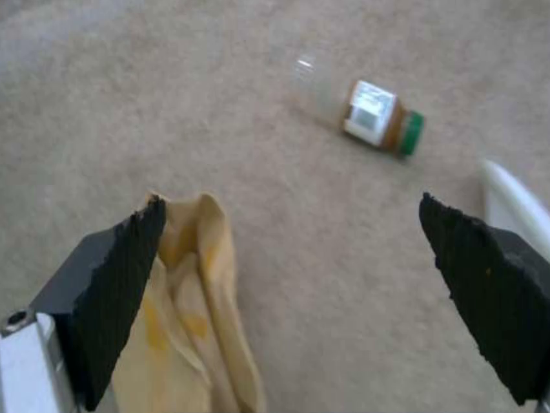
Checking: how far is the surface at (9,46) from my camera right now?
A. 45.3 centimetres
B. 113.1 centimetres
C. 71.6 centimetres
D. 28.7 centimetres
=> A
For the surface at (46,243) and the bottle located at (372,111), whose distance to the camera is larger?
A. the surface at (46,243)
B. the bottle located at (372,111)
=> B
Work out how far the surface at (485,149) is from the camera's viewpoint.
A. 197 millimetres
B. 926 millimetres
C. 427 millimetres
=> C
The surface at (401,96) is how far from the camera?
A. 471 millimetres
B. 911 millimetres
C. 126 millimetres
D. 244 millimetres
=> A
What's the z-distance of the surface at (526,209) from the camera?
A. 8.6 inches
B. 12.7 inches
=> B
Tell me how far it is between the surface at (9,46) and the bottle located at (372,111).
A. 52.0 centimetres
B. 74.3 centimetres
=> A
